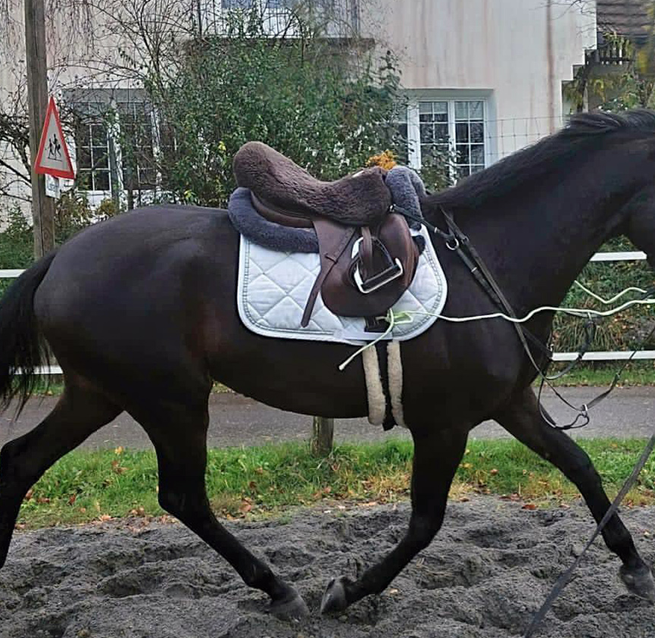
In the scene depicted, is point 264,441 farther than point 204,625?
Yes

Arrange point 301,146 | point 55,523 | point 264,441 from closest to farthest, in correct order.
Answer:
point 55,523 → point 264,441 → point 301,146

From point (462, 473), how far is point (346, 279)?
2.58 metres

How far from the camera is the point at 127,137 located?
950 centimetres

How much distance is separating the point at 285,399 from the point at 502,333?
891 millimetres

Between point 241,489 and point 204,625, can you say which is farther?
point 241,489

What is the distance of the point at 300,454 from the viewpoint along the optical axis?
5792mm

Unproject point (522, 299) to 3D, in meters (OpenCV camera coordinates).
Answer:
(0.77, -0.08, 3.46)

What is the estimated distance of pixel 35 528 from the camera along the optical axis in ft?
16.5

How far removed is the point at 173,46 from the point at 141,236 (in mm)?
6790

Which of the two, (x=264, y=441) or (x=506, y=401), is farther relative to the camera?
(x=264, y=441)

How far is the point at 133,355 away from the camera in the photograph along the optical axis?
3.52 metres

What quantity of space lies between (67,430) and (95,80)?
7.94m

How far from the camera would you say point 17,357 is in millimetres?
3956

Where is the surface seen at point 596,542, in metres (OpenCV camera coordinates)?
(1.28, 1.05, 4.27)

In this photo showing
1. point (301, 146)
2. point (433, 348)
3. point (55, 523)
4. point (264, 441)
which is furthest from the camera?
point (301, 146)

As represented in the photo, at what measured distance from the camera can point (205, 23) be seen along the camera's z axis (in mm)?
10451

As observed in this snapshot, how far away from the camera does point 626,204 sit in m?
3.45

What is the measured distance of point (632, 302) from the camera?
3.59m

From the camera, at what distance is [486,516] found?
4730 millimetres

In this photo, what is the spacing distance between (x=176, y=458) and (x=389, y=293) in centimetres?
113

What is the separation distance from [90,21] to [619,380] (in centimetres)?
612

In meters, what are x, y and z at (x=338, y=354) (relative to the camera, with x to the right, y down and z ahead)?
(0.04, 0.13, 3.37)
